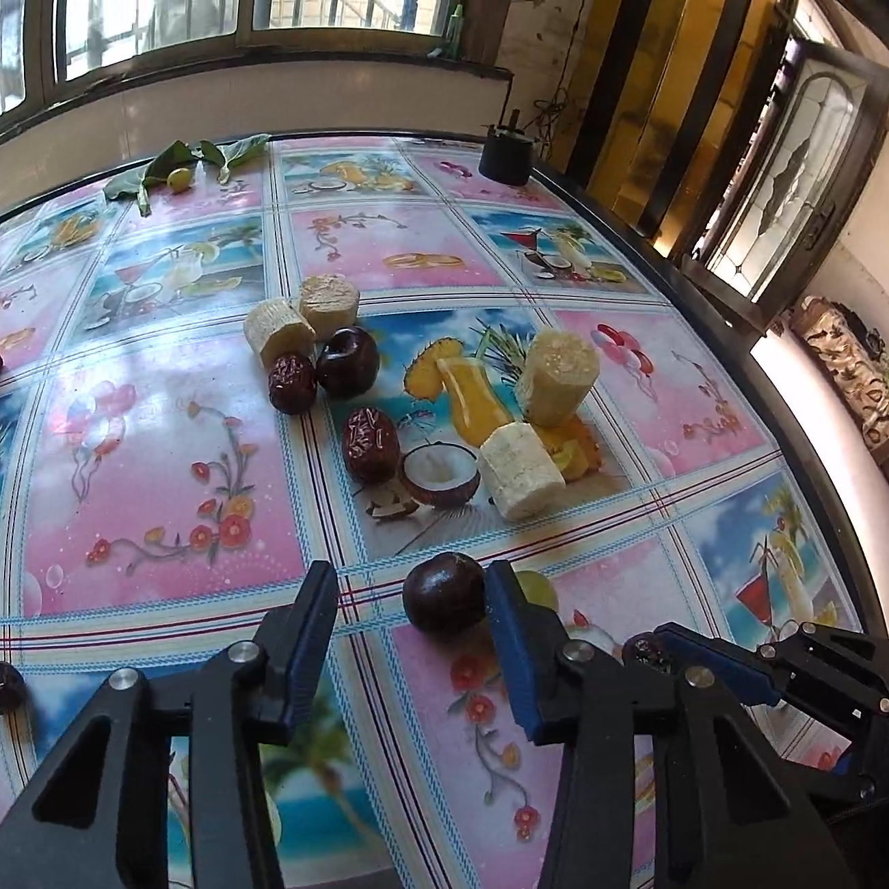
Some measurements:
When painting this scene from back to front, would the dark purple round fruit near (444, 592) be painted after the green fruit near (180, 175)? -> Yes
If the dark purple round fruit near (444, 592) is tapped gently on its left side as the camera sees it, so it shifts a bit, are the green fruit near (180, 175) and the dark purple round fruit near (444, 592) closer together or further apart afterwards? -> Further apart
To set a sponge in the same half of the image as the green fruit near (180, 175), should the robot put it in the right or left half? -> Left
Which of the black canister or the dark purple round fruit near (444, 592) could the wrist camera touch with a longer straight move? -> The black canister
